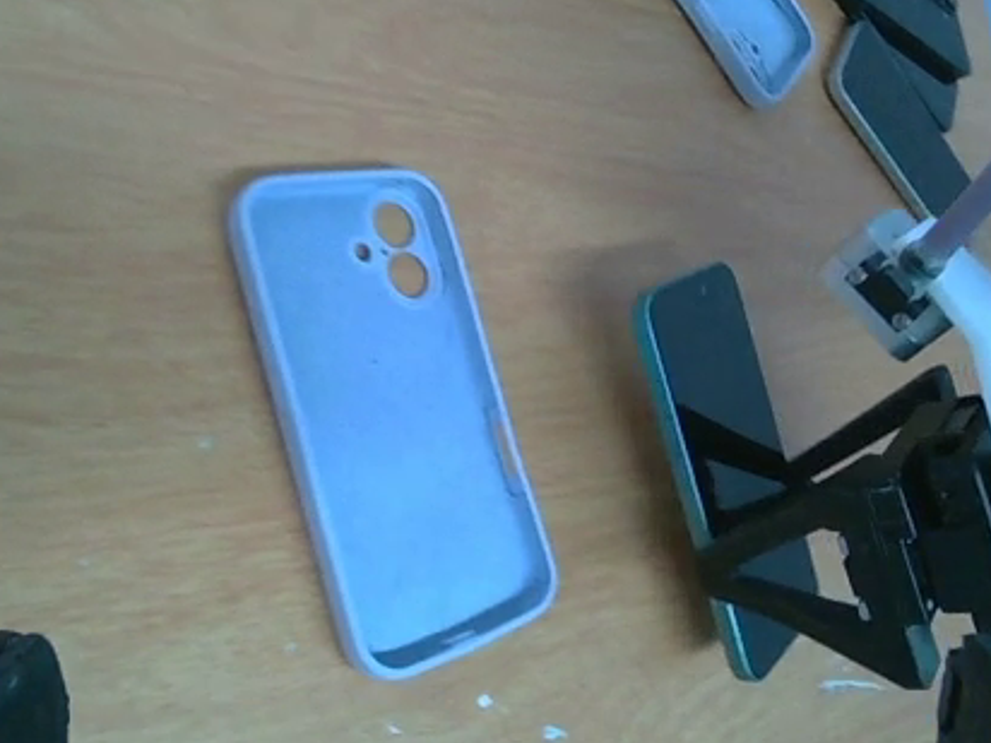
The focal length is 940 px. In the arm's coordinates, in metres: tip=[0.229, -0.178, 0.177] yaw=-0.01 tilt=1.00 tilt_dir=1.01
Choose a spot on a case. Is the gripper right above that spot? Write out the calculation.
Case: at (383, 381)
Spot straight below the gripper: (44, 685)
Gap right in the picture: about 0.084 m
Gap up in the picture: about 0.092 m
Picture right, in the arm's axes = (cos(yaw), sin(yaw)) = (cos(-0.01), sin(-0.01)) = (1.000, -0.010)
Picture up, in the arm's axes = (-sin(yaw), cos(yaw)) = (0.010, 1.000)
Move = gap right * picture right + gap up * picture up = 0.084 * (1.000, -0.010) + 0.092 * (0.010, 1.000) = (0.085, 0.091) m
New position = tip + move = (0.229, -0.178) + (0.085, 0.091) = (0.314, -0.087) m
Length of the move = sqrt(0.085^2 + 0.091^2) = 0.125 m
Lined up (within 0.02 m)? 0.125 >= 0.02, so no
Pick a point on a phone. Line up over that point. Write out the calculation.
Phone: at (691, 325)
Spot straight below the gripper: (44, 685)
Gap right in the picture: about 0.195 m
Gap up in the picture: about 0.130 m
Picture right, in the arm's axes = (cos(yaw), sin(yaw)) = (cos(-0.01), sin(-0.01)) = (1.000, -0.010)
Picture up, in the arm's axes = (-sin(yaw), cos(yaw)) = (0.010, 1.000)
Move = gap right * picture right + gap up * picture up = 0.195 * (1.000, -0.010) + 0.130 * (0.010, 1.000) = (0.196, 0.128) m
New position = tip + move = (0.229, -0.178) + (0.196, 0.128) = (0.425, -0.050) m
Length of the move = sqrt(0.196^2 + 0.128^2) = 0.234 m
Lined up to begin with (within 0.02 m)? 0.234 >= 0.02, so no
